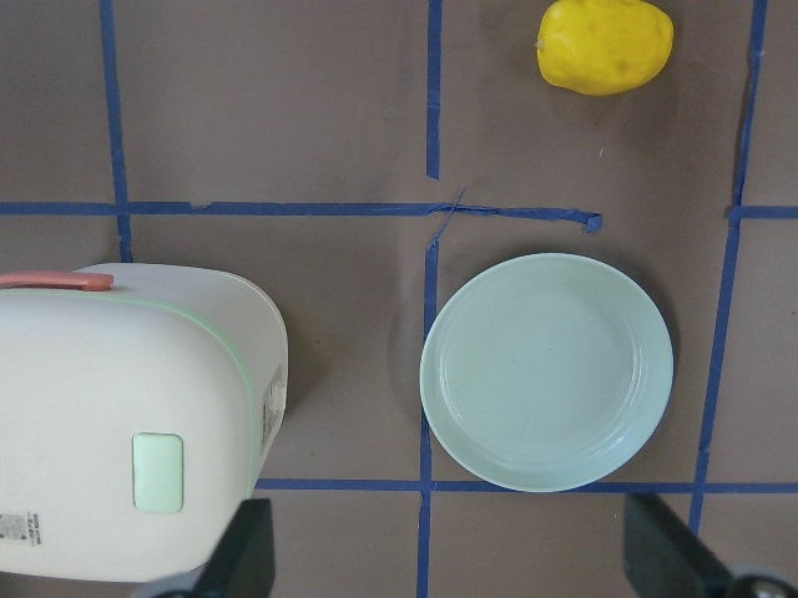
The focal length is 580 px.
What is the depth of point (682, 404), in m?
0.484
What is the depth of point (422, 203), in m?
0.451
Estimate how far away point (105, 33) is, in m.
0.425
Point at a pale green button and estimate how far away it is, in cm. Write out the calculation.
Position in the image: (156, 451)
Edge pixels: (134, 472), (182, 472)
Span in the image = 182 − 134 = 48 px
Actual span ≈ 2.5 cm
Distance = focal length × actual span / span in the image = 580 × 2.5 / 48 = 30.2 cm
